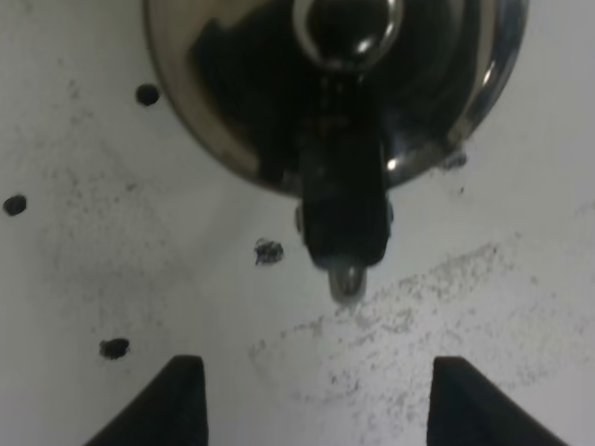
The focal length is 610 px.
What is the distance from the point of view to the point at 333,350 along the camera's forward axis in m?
0.220

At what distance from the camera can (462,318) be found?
219 millimetres

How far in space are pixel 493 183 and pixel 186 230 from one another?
107 millimetres

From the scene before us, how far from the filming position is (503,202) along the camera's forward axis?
0.698 feet

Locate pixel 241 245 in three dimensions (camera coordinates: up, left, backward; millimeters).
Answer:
(-8, 20, -215)

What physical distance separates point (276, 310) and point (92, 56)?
0.107 m

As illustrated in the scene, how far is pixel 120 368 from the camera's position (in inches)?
8.83

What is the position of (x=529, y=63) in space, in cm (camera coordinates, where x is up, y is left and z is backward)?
(5.3, -7.7, -20.5)

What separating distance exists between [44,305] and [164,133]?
0.076 meters

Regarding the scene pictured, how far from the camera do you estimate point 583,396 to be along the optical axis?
0.732 feet

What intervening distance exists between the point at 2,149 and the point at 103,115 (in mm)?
37

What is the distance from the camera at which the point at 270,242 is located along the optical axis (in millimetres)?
214

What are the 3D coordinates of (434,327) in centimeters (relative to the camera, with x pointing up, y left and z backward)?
(-3.8, -4.9, -22.0)

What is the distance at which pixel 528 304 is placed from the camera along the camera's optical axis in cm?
21.8

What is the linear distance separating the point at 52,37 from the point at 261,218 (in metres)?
0.091

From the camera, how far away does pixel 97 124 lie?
0.687ft

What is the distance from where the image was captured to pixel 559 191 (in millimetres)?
214
